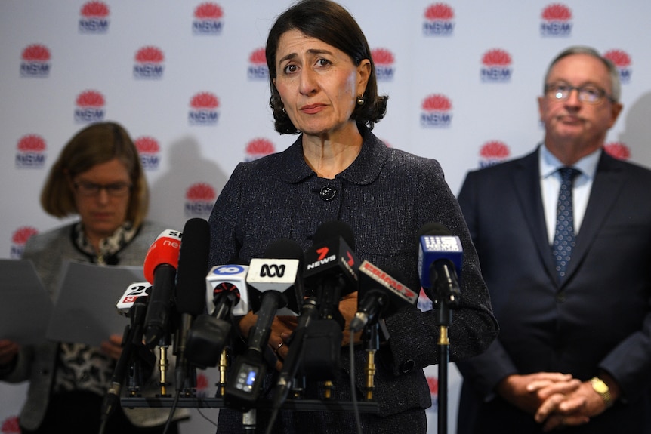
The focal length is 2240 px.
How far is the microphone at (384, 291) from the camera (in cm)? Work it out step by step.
Edge pixels: (364, 260), (364, 328)
Physical span parallel to the image plane ≈ 10.0 cm
Span in pixels = 328 - 260 = 68 px
Distance from the camera = focal length · physical span / span in pixels = 2240 · 10.0 / 68 = 329.4 cm
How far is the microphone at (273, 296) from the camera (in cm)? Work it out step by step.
Edge pixels: (282, 240), (250, 410)
Physical span parallel to the image plane ≈ 25.3 cm
Span in pixels = √((282 - 250)² + (410 - 240)²) = 173 px
Distance from the camera = focal length · physical span / span in pixels = 2240 · 25.3 / 173 = 327.6 cm
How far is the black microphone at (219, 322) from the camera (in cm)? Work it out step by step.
Edge pixels: (238, 264), (203, 369)
Physical span parallel to the image plane ≈ 16.2 cm
Span in pixels = √((238 - 203)² + (369 - 264)²) = 111 px
Distance from the camera = focal length · physical span / span in pixels = 2240 · 16.2 / 111 = 326.9 cm
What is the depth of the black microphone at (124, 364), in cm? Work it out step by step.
Edge pixels: (139, 296), (105, 433)
Physical span parallel to the image plane ≈ 21.2 cm
Span in pixels = √((139 - 105)² + (433 - 296)²) = 141 px
Distance from the camera = focal length · physical span / span in pixels = 2240 · 21.2 / 141 = 336.8 cm
